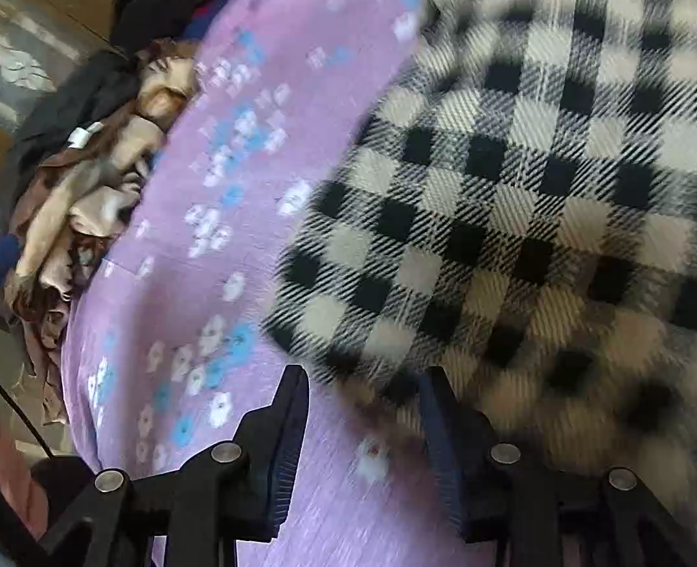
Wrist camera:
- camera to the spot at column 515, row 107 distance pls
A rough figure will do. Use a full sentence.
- The spot at column 515, row 107 is at a depth of 0.10 m.
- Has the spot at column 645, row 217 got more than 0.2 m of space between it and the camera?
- no
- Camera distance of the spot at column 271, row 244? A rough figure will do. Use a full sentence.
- The spot at column 271, row 244 appears at a camera distance of 0.24 m.
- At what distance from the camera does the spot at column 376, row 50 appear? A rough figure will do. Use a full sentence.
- The camera is separated from the spot at column 376, row 50 by 0.27 m.
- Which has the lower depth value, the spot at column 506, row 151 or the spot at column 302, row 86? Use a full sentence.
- Measured from the camera, the closer of the spot at column 506, row 151 and the spot at column 302, row 86 is the spot at column 506, row 151.
